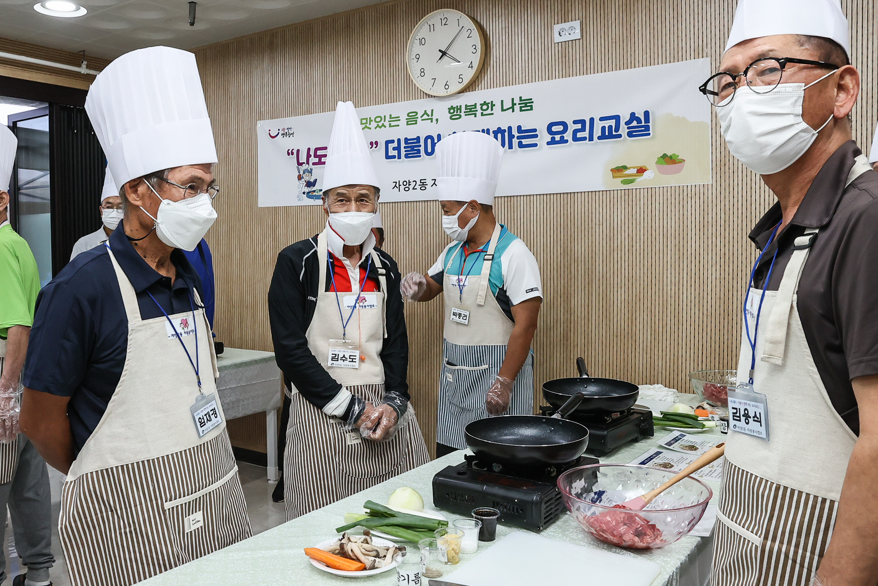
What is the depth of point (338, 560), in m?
1.416
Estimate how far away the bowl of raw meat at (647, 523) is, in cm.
160.4
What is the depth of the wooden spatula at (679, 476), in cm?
163.0
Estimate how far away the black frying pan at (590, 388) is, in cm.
239.6
